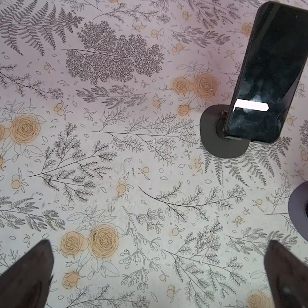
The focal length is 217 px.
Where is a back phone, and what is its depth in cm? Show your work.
Pixel: (273, 73)
Endpoints: (241, 66), (298, 83)
Size in the image = √((298 − 241)² + (83 − 66)²) = 59 px
Actual size ≈ 7.0 cm
Depth = focal length × actual size ÷ size in the image = 217 × 7.0 ÷ 59 = 25.7 cm
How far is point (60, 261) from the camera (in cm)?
26.9
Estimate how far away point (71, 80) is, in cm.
32.4
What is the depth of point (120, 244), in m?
0.282
